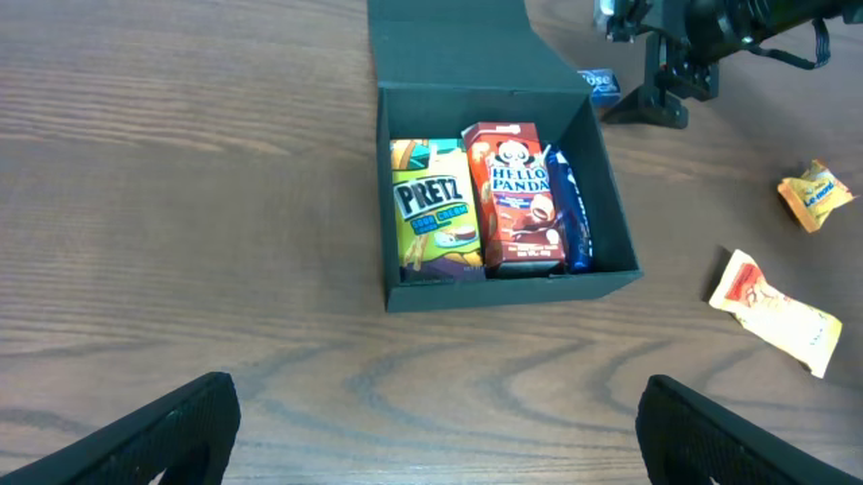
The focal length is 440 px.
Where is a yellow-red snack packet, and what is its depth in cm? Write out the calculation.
Pixel: (796, 328)
Edge pixels: (723, 276), (832, 350)
Size in pixels = sqrt((832 - 723)^2 + (350 - 276)^2) = 132 px
True size: about 12.2 cm
Distance from the camera = focal length * true size / size in pixels = 440 * 12.2 / 132 = 40.7 cm
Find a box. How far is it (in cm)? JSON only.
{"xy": [468, 69], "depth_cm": 41.5}
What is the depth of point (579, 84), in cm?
41.7
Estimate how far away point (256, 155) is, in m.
0.421
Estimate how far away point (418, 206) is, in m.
0.388
